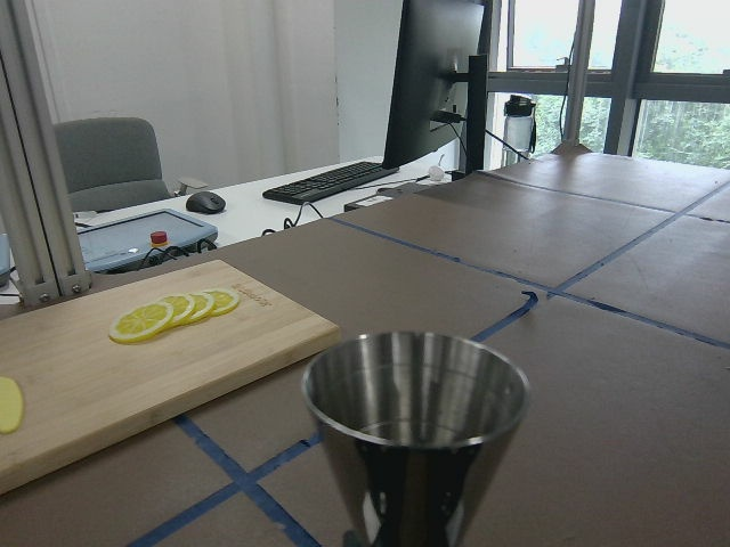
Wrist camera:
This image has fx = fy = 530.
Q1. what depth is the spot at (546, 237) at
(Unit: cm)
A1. 75.2 centimetres

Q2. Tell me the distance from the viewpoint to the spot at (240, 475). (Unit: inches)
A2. 13.6 inches

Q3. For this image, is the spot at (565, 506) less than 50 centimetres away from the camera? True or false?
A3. True

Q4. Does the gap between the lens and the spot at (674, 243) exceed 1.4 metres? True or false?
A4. False

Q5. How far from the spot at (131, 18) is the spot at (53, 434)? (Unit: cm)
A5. 246.9 centimetres

